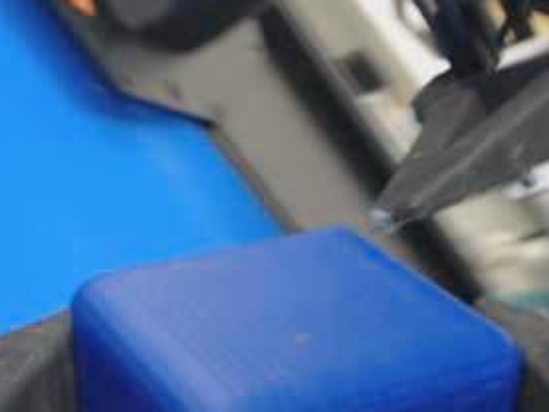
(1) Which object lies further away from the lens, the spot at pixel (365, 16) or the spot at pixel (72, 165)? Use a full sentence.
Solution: Of the spot at pixel (365, 16) and the spot at pixel (72, 165), the one farther from the camera is the spot at pixel (365, 16).
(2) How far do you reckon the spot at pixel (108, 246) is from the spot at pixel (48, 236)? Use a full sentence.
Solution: Between the spot at pixel (108, 246) and the spot at pixel (48, 236), the distance is 3.6 cm.
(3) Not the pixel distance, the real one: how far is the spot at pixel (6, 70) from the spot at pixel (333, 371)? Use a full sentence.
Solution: From the spot at pixel (6, 70) to the spot at pixel (333, 371) it is 50.1 cm.
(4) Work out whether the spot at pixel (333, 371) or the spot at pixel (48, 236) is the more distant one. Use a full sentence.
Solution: For the spot at pixel (333, 371) versus the spot at pixel (48, 236), the deeper object is the spot at pixel (48, 236).
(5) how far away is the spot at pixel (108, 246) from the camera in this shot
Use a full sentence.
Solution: Measured from the camera, the spot at pixel (108, 246) is 61.6 cm away.
